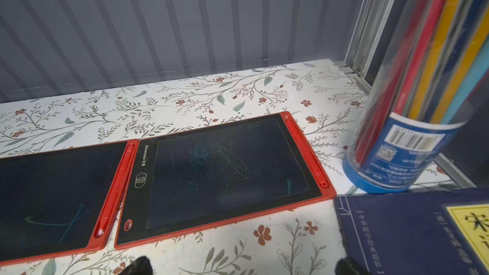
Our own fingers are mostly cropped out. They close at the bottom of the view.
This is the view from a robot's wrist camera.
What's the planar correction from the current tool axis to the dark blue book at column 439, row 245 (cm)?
Right 14.8 cm; down 3.4 cm.
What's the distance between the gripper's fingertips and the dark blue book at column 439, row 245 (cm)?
~15.8 cm.
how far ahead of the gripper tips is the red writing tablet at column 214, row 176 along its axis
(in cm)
~12.0 cm.
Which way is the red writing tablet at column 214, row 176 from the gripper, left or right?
Left.
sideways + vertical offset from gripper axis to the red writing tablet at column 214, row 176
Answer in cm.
Left 3.8 cm; down 2.3 cm.
